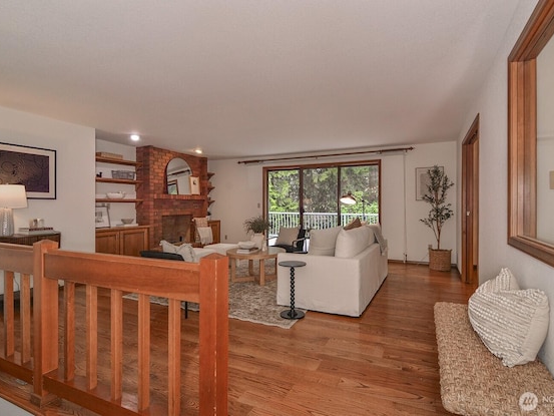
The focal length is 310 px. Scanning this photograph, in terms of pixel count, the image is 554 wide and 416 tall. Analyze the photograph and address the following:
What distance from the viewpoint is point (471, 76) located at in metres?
2.73

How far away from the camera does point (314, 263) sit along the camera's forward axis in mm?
3327

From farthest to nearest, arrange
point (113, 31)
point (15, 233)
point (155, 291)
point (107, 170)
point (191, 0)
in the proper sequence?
point (107, 170)
point (15, 233)
point (113, 31)
point (191, 0)
point (155, 291)

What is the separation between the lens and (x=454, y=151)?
552cm

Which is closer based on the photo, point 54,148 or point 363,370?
point 363,370

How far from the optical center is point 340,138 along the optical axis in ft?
17.4

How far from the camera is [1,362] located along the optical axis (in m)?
2.06

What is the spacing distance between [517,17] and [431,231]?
452cm

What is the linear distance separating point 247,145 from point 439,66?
398 centimetres

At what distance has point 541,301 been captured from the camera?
1370 mm

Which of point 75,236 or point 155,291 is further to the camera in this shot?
point 75,236

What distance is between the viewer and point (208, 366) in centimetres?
124

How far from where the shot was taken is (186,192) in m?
7.18

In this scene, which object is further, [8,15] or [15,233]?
[15,233]

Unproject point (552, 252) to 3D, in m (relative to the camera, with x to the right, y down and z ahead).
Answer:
(1.24, 0.20, 1.33)

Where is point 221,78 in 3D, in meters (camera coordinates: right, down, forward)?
(-0.50, -1.18, 2.85)

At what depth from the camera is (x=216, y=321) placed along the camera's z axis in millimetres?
1224

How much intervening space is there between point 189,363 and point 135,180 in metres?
4.63

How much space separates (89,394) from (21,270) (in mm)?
885

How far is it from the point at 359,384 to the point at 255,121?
3407 mm

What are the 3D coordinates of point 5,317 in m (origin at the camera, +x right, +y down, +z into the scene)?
(-1.76, 0.71, 2.08)

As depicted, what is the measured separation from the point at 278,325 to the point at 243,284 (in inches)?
62.5

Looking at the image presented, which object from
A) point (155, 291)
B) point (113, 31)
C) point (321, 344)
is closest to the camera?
point (155, 291)
